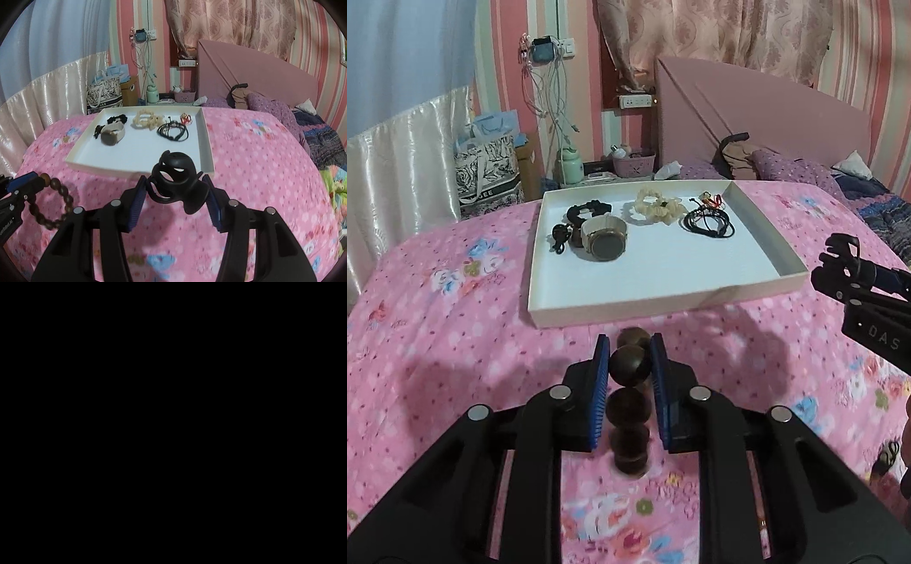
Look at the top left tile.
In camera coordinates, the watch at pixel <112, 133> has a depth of 30 centimetres.
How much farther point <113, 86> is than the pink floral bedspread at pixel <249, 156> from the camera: 48 centimetres.
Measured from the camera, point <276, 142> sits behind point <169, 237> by 15 centimetres.
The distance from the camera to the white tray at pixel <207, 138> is 29 centimetres.
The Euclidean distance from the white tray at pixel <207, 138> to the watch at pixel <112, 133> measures 22 centimetres.
